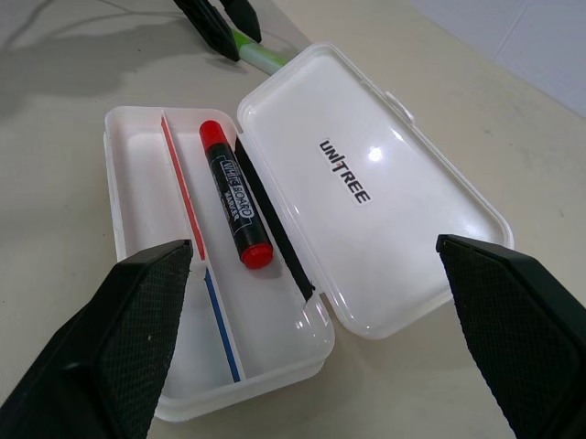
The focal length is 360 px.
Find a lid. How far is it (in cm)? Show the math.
Pixel: (363, 192)
Opposite edges: (293, 245), (421, 134)
Span in pixels = √((421 - 293)² + (245 - 134)²) = 169 px
Actual span ≈ 9.0 cm
Depth = focal length × actual span / span in pixels = 360 × 9.0 / 169 = 19.2 cm
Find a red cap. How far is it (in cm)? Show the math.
Pixel: (257, 256)
Opposite edges: (241, 256), (272, 256)
Span in pixels = 272 - 241 = 31 px
Actual span ≈ 1.7 cm
Depth = focal length × actual span / span in pixels = 360 × 1.7 / 31 = 19.7 cm
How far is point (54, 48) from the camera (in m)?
0.303
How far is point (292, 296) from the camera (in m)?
0.197
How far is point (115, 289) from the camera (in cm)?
6.7
